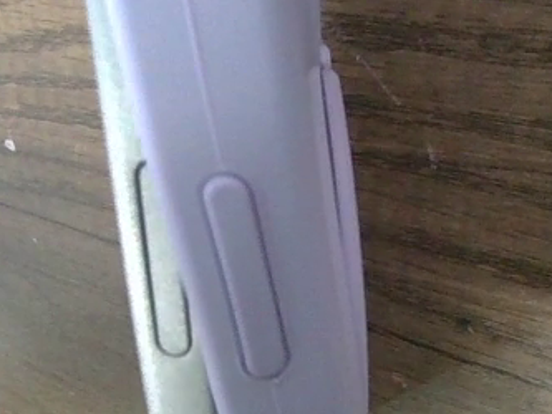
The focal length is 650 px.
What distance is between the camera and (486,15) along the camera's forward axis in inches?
3.91

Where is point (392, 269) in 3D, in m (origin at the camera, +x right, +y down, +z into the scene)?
(0.023, 0.012, 0.127)

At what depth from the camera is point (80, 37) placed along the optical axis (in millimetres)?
163

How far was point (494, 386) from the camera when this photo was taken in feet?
0.39

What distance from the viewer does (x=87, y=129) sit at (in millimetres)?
174

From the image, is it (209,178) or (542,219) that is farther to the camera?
(542,219)

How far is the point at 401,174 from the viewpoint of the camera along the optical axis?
118 millimetres

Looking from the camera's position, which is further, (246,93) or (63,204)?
(63,204)

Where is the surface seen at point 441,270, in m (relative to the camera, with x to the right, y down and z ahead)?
(0.031, 0.012, 0.119)

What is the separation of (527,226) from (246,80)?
78 mm

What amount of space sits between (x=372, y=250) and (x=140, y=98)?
9.1cm

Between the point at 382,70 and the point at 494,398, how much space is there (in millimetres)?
66

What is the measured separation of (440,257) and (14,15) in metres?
0.13

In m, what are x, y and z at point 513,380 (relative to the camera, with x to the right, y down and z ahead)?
(0.045, 0.033, 0.117)

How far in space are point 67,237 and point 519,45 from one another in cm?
14.5

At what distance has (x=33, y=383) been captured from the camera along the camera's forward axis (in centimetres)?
24.8

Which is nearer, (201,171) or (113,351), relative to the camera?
(201,171)

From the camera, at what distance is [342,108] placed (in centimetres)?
11.8

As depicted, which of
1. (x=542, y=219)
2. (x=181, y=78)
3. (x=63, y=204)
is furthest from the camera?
(x=63, y=204)

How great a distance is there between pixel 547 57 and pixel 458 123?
0.061ft

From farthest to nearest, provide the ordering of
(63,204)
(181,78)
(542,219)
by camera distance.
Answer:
(63,204) > (542,219) > (181,78)

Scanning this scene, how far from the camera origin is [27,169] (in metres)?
0.20

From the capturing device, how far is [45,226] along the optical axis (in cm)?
20.3
